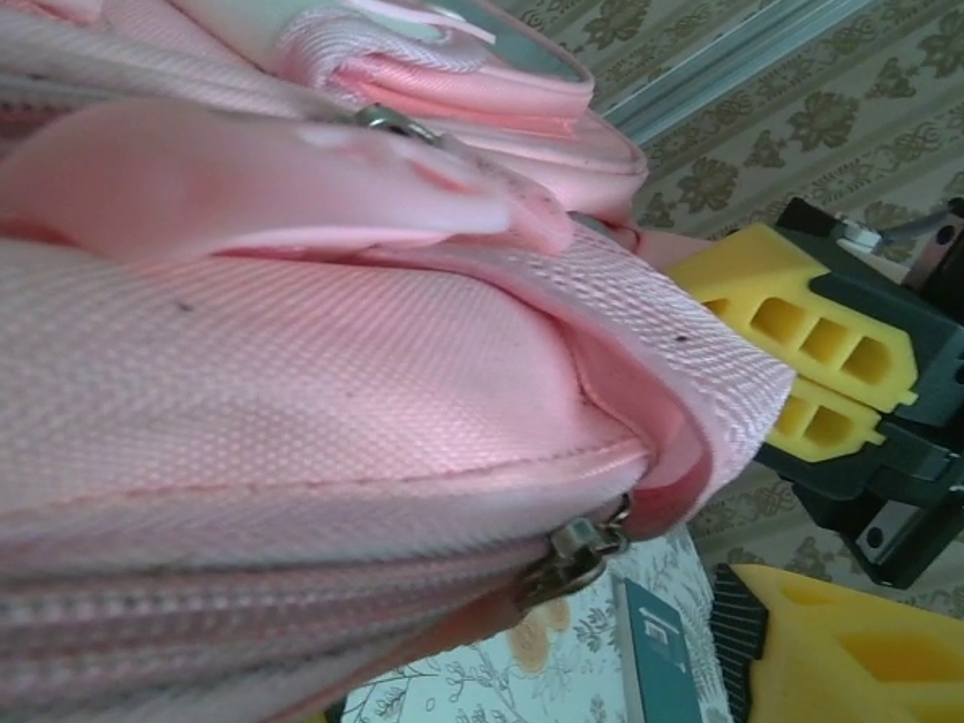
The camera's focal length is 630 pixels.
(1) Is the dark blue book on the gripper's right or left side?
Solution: Looks like right.
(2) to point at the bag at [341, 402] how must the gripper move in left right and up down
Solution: 2.2 centimeters to the left and 3.8 centimeters up, then it's aligned.
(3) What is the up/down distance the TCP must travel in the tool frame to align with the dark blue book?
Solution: You need 32.3 centimeters down.
